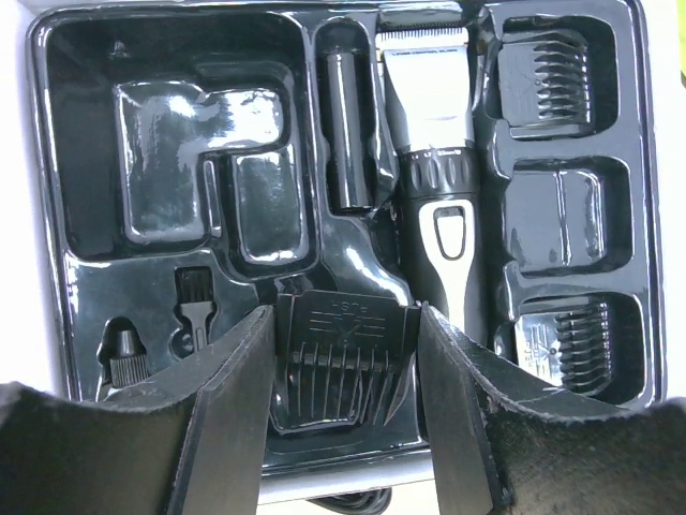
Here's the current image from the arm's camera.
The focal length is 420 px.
### Need the closer of the spot at 14,185 and the spot at 237,261 to the camera.
That's the spot at 14,185.

### What's the depth of the spot at 516,17 in this frame? A rough figure will do.
I'd estimate 18cm.

### How far from the camera would you say the spot at 153,130 is? A rough figure will do.
The spot at 153,130 sits about 20cm away.

### What distance is there between the spot at 237,261 and the spot at 230,267? A rough figure will do.
The distance is about 1cm.

